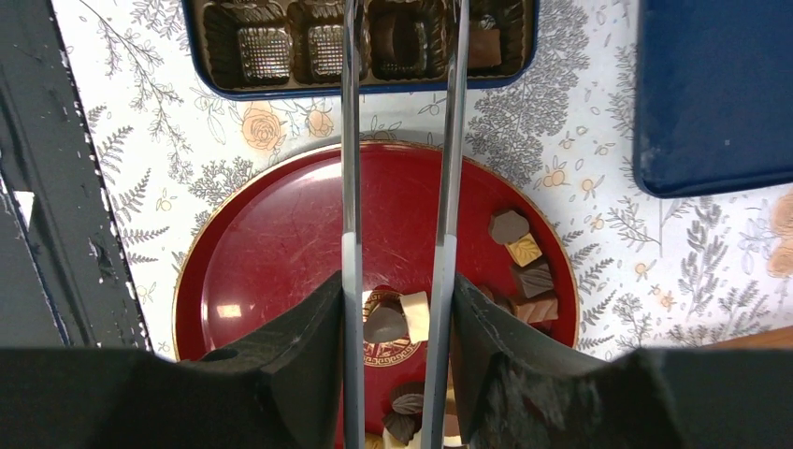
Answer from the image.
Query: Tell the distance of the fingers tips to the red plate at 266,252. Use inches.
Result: 7.1 inches
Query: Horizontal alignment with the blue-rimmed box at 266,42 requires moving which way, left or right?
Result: left
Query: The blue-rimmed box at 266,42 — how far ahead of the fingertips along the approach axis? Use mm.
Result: 165 millimeters
